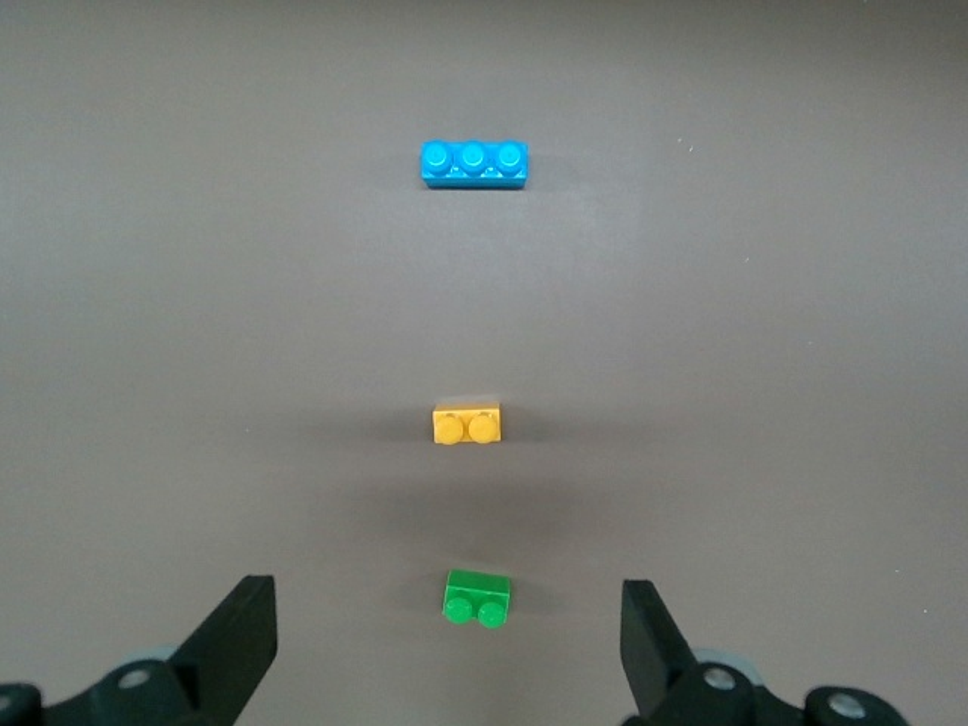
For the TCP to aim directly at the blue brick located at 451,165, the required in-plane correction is two centimetres to the left and twenty-one centimetres up.
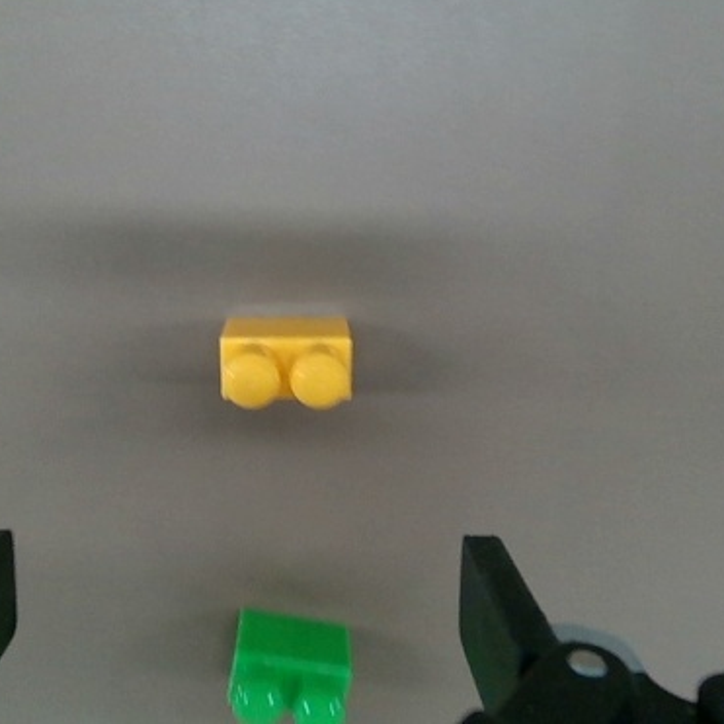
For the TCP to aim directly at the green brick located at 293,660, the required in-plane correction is one centimetre to the right and seventeen centimetres down.
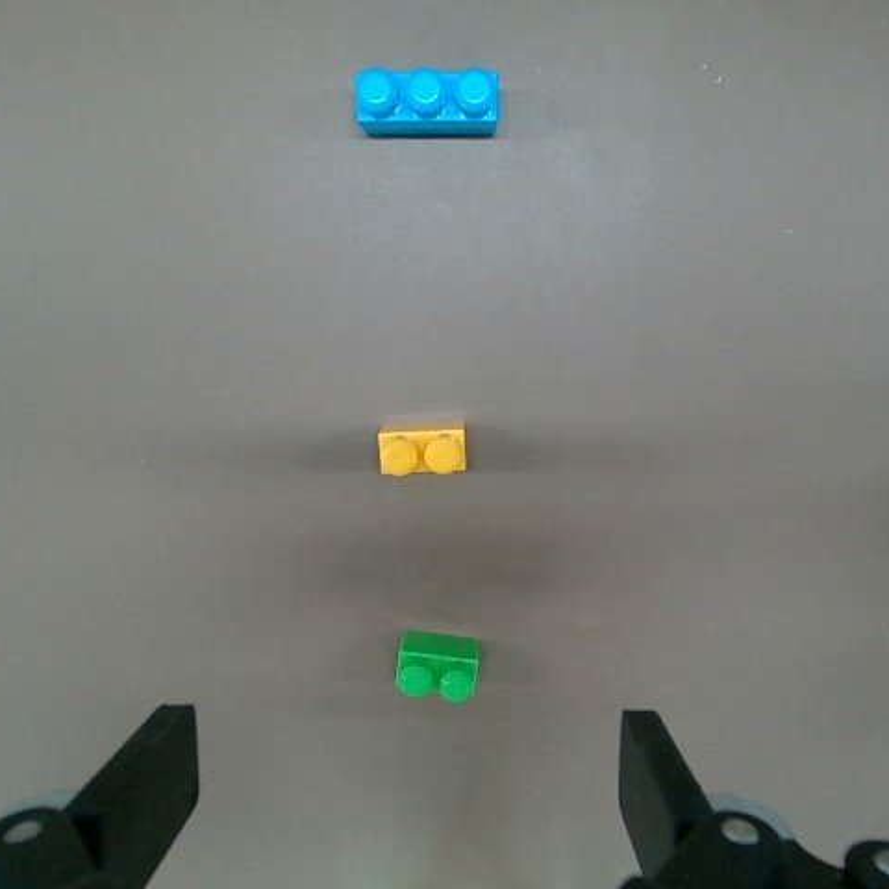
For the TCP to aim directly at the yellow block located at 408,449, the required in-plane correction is three centimetres to the left and three centimetres up.
